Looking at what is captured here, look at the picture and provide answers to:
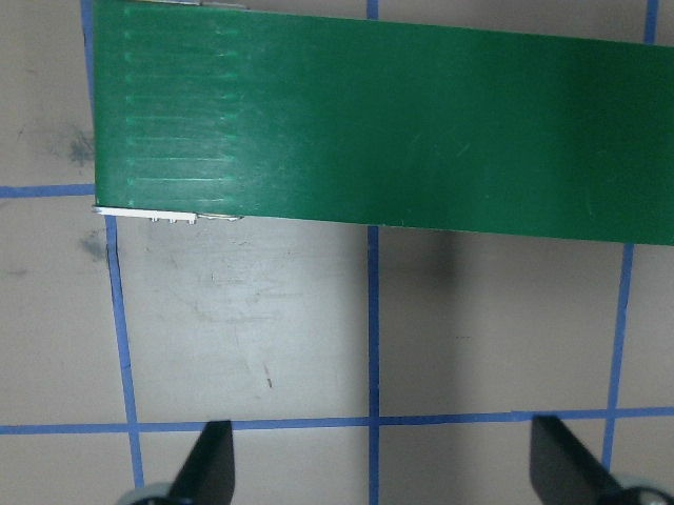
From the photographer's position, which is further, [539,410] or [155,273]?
[539,410]

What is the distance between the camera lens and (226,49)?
357mm

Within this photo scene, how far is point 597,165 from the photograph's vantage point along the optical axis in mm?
380

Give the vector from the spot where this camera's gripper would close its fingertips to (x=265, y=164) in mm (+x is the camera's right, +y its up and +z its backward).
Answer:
(-69, 125, -210)

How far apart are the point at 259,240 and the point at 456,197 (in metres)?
0.185

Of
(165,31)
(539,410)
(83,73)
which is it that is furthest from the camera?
(539,410)

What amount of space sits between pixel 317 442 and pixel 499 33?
0.406m

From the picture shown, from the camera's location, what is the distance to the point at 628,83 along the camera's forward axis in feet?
1.215

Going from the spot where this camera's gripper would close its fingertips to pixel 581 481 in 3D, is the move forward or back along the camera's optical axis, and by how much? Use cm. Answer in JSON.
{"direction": "back", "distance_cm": 4.7}

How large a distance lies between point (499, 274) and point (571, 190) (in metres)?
0.112

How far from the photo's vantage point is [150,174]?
0.369m

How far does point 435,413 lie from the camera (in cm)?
49.0

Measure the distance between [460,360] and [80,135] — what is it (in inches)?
16.19

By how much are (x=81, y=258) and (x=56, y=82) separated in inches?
6.19

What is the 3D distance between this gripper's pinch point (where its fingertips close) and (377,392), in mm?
335

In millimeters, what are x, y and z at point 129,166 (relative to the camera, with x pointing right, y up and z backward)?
(-161, 64, -368)

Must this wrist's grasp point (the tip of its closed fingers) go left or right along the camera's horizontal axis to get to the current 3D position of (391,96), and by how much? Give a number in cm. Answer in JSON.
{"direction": "right", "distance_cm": 2.6}

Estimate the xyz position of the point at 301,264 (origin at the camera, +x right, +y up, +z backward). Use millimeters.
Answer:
(-38, -12, -459)

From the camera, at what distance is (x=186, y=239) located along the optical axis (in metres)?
0.452

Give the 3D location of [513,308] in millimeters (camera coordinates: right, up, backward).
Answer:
(166, -55, -471)

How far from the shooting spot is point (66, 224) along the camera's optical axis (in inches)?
17.61

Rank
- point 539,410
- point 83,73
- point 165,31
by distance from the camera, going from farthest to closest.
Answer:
1. point 539,410
2. point 83,73
3. point 165,31

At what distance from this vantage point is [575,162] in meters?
0.379

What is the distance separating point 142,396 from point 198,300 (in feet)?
0.377

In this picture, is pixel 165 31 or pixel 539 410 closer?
pixel 165 31

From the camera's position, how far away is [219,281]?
0.461 metres
